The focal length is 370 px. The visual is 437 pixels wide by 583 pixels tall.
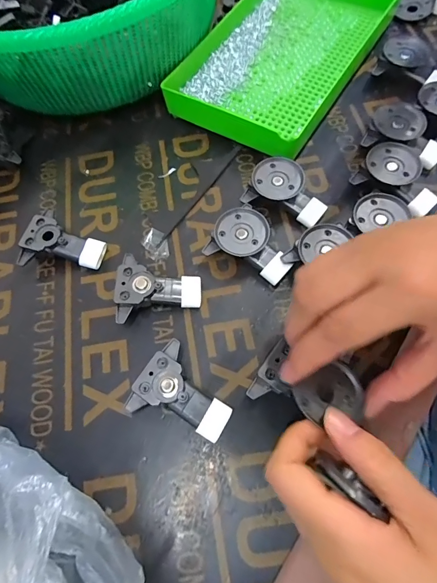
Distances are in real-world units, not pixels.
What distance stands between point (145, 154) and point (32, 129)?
131mm

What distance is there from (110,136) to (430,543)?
1.305 ft

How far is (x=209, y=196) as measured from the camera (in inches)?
13.30

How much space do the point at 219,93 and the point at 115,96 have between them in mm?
105

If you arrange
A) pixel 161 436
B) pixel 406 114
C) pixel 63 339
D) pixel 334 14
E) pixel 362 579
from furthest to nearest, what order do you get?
1. pixel 334 14
2. pixel 406 114
3. pixel 63 339
4. pixel 161 436
5. pixel 362 579

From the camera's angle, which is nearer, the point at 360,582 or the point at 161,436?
the point at 360,582

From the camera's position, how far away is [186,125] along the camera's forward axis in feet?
1.209

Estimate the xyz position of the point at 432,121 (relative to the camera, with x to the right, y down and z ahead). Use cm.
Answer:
(18.6, -15.2, 32.9)

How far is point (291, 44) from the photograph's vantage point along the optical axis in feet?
1.294

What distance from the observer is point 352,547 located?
0.168m

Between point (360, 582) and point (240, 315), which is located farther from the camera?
point (240, 315)

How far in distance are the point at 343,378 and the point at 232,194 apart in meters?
0.190

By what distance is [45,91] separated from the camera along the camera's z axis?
325mm

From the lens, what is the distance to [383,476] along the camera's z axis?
0.181m

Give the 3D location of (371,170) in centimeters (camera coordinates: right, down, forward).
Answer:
(12.5, -10.2, 30.8)

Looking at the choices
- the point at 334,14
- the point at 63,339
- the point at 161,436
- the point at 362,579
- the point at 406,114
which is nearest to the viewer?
the point at 362,579

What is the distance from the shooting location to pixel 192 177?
0.347m

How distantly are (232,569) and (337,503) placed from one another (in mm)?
100

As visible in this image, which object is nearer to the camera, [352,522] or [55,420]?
[352,522]

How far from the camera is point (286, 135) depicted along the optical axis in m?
0.351

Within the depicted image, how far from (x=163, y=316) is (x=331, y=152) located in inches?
8.80

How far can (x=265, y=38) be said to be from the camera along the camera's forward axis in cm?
40.0

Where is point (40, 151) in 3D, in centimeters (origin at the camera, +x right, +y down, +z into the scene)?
(-19.0, -14.9, 36.8)
